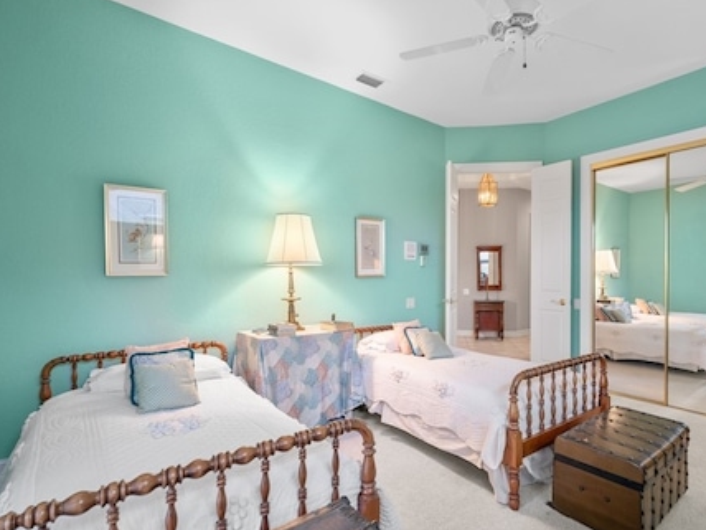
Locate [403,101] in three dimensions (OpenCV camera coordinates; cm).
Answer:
(61, -180, 454)

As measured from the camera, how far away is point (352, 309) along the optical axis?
4.30 metres

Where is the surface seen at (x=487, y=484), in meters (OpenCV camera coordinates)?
(0.92, 1.49, 2.52)

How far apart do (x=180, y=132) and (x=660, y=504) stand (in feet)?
13.5

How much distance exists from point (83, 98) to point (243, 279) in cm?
165

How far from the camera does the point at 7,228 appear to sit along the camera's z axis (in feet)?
9.56

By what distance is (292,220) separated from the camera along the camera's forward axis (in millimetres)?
3662

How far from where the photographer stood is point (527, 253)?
8.18 m

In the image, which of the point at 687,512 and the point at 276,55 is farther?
the point at 276,55

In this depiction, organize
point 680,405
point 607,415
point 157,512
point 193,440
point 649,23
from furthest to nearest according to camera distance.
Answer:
point 680,405 → point 649,23 → point 607,415 → point 193,440 → point 157,512

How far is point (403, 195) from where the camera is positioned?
188 inches

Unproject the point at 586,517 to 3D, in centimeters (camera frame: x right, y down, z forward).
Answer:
(130, 140, 197)

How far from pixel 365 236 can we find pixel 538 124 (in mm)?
2723

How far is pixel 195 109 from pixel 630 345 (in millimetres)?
4818

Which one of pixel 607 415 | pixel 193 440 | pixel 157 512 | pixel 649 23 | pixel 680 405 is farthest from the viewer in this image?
pixel 680 405

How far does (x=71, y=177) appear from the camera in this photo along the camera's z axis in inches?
121

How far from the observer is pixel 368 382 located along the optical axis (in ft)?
12.1

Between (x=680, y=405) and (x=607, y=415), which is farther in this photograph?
(x=680, y=405)

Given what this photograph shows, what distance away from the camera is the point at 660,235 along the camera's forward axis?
12.4 feet

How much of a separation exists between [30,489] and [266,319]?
2.28 meters

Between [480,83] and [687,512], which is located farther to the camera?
[480,83]

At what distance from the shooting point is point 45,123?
3033 millimetres

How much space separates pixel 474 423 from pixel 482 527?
23.7 inches
